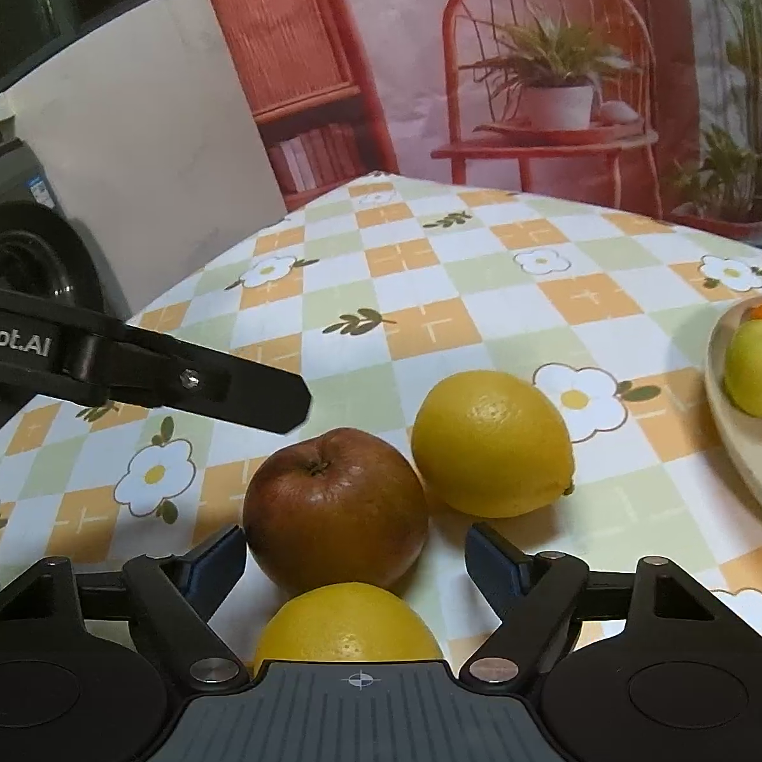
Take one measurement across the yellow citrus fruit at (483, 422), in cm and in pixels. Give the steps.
Actual size ≈ 5.6 cm
Opposite edges: (468, 371), (513, 517)
Size in the image = √((513 − 468)² + (517 − 371)²) = 153 px
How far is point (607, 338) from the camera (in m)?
0.242
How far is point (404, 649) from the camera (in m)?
0.113
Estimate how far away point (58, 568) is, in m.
0.077
